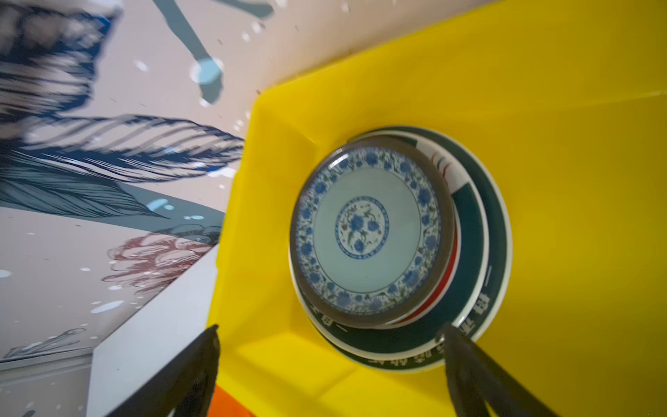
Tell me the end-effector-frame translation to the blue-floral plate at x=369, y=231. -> 3.3 cm right / 2.6 cm down / 11.7 cm forward
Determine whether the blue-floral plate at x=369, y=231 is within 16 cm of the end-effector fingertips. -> yes
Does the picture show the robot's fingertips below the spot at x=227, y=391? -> no
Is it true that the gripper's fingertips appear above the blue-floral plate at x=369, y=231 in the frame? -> no
